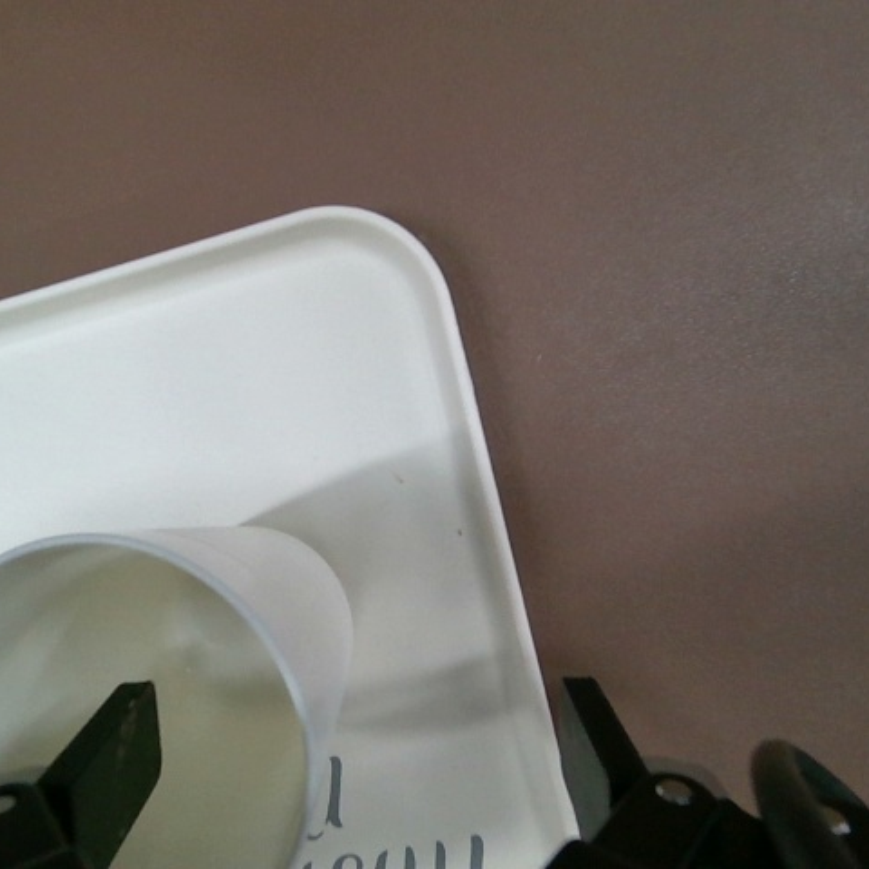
Prompt: Is the tray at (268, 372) further left than the gripper is?
a: No b: Yes
Response: b

Prompt: How much approach distance remains between the fingertips and the tray?
a: 1.1 cm b: 2.2 cm c: 4.5 cm d: 9.1 cm
Response: c

Prompt: fingertips to the cup under 20 cm?
a: No b: Yes
Response: b

